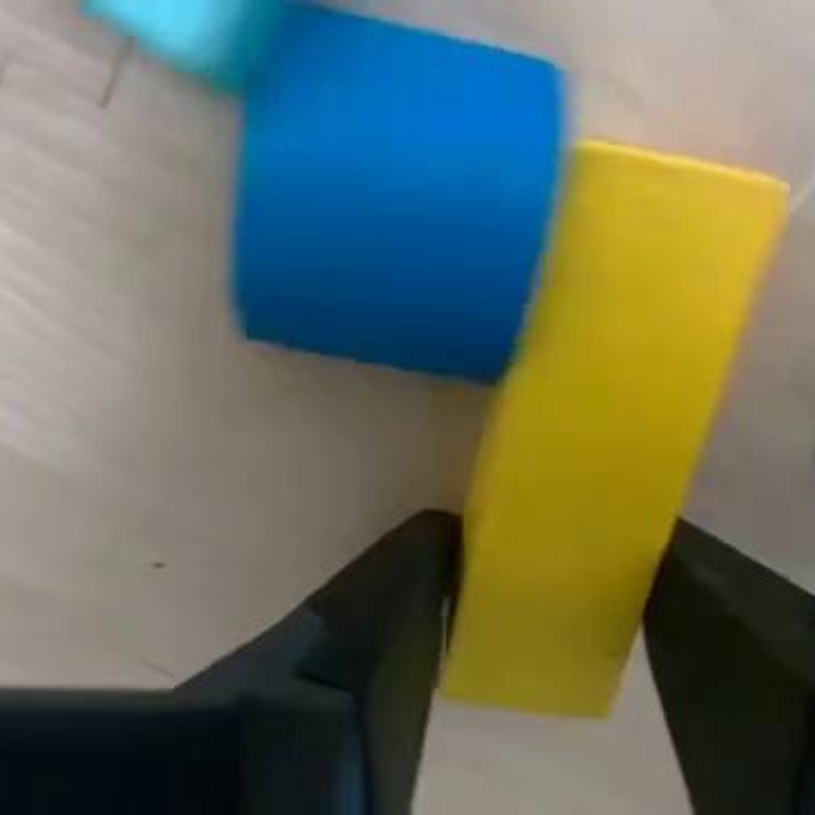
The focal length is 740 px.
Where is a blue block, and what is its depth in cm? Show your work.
Pixel: (401, 116)
Edge pixels: (240, 163), (546, 228)
Span in the image = √((546 − 240)² + (228 − 163)²) = 313 px
True span ≈ 2.8 cm
Depth = focal length × true span ÷ span in the image = 740 × 2.8 ÷ 313 = 6.6 cm
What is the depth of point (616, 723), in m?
0.125
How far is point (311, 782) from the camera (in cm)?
4.7
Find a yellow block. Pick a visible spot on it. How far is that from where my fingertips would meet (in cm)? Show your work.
Where the fingertips would meet: pixel (542, 538), depth ≈ 10.9 cm
Yellow block: pixel (673, 222), depth ≈ 7.5 cm
Forward = object depth − fingertip depth = 7.5 − 10.9 = -3.4 cm
Right of the fingertips ≈ 1.0 cm
Down from the fingertips ≈ -3.8 cm
Distance = √(forward² + right² + down²) = √((-3.4)² + 1.0² + (-3.8)²) = 5.2 cm
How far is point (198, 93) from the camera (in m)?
0.082
